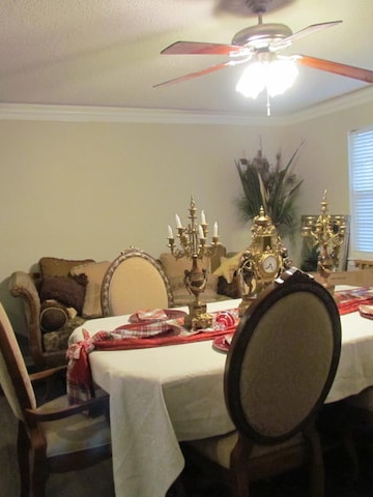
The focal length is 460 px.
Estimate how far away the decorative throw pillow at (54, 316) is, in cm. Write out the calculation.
Edge pixels: (51, 299), (51, 332)
True span ≈ 24.7 cm
Span in the image = 332 - 299 = 33 px
Distance from the camera = focal length · true span / span in the image = 460 · 24.7 / 33 = 344.3 cm
